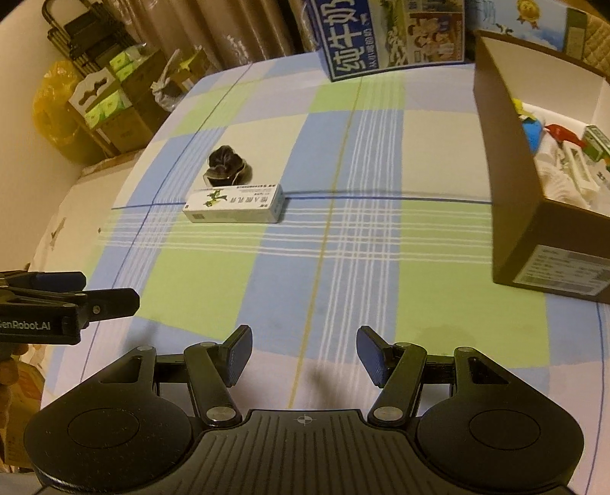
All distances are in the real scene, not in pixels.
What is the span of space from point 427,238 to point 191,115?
0.53m

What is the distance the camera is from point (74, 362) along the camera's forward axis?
0.30 metres

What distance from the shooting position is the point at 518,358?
180 mm

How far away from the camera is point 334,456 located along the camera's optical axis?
1.80 inches

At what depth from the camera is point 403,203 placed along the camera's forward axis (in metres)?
0.28

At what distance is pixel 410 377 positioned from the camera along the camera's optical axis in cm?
7.3

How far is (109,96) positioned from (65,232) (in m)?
0.69

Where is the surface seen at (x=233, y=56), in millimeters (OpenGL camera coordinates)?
(-427, 1259, -1364)

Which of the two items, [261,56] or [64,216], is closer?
[64,216]

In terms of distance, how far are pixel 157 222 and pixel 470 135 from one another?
0.46m

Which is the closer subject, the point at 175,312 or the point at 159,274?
the point at 175,312

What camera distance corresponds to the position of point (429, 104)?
350 mm

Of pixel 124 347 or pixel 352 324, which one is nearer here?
pixel 352 324

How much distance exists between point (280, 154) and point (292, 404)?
0.31 m

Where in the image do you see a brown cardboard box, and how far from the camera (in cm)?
[506,174], 19.5 cm

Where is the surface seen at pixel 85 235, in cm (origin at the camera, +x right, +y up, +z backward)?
(-92.1, 12.0, -94.4)

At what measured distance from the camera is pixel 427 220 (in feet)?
0.88

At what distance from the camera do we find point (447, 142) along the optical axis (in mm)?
308
